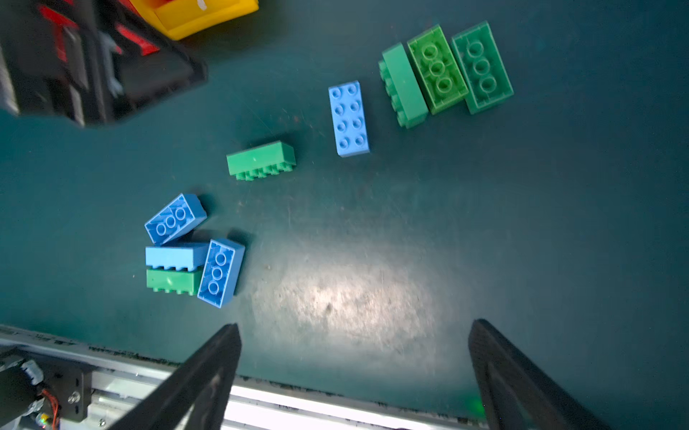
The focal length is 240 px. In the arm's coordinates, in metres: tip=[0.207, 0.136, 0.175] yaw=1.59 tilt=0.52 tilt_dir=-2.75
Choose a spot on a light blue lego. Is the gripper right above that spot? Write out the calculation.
Light blue lego: pixel (183, 214)
Going straight down, the gripper lands at: (373, 254)
Offset right in the picture ≈ -0.220 m
Offset up in the picture ≈ 0.038 m
Picture right, in the arm's axes = (cos(yaw), sin(yaw)) = (cos(1.59), sin(1.59)) = (-0.019, 1.000)
Picture up, in the arm's axes = (-sin(yaw), cos(yaw)) = (-1.000, -0.019)
Move = offset right × picture right + offset up × picture up = -0.220 × (-0.019, 1.000) + 0.038 × (-1.000, -0.019) = (-0.034, -0.221) m
Target = tip + move = (0.207, 0.136) + (-0.034, -0.221) = (0.173, -0.085) m
Length of the move = √((-0.034)² + (-0.221)²) = 0.224 m
Lined up (within 0.02 m)? 0.224 ≥ 0.02, so no
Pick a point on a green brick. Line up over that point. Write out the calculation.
Green brick: pixel (474, 47)
Going straight down, the gripper lands at: (373, 254)
Offset right in the picture ≈ 0.093 m
Offset up in the picture ≈ 0.182 m
Picture right, in the arm's axes = (cos(yaw), sin(yaw)) = (cos(1.59), sin(1.59)) = (-0.019, 1.000)
Picture up, in the arm's axes = (-sin(yaw), cos(yaw)) = (-1.000, -0.019)
Move = offset right × picture right + offset up × picture up = 0.093 × (-0.019, 1.000) + 0.182 × (-1.000, -0.019) = (-0.184, 0.090) m
Target = tip + move = (0.207, 0.136) + (-0.184, 0.090) = (0.023, 0.226) m
Length of the move = √((-0.184)² + 0.090²) = 0.205 m
Lined up before the move (within 0.02 m)? 0.205 ≥ 0.02, so no
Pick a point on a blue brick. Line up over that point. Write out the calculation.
Blue brick: pixel (345, 94)
Going straight down, the gripper lands at: (373, 254)
Offset right in the picture ≈ -0.026 m
Offset up in the picture ≈ 0.152 m
Picture right, in the arm's axes = (cos(yaw), sin(yaw)) = (cos(1.59), sin(1.59)) = (-0.019, 1.000)
Picture up, in the arm's axes = (-sin(yaw), cos(yaw)) = (-1.000, -0.019)
Move = offset right × picture right + offset up × picture up = -0.026 × (-0.019, 1.000) + 0.152 × (-1.000, -0.019) = (-0.152, -0.029) m
Target = tip + move = (0.207, 0.136) + (-0.152, -0.029) = (0.055, 0.107) m
Length of the move = √((-0.152)² + (-0.029)²) = 0.155 m
Lined up before the move (within 0.02 m)? 0.155 ≥ 0.02, so no
